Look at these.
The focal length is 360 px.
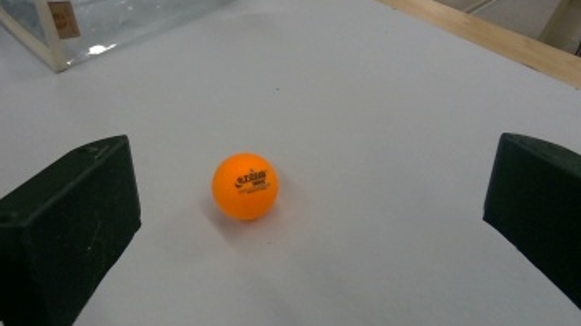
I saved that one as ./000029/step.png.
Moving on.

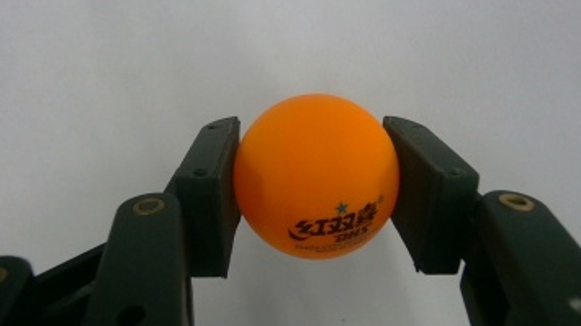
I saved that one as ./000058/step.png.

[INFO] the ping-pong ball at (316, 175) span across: 4.1 cm
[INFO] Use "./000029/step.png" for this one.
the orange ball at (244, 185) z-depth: 19.8 cm
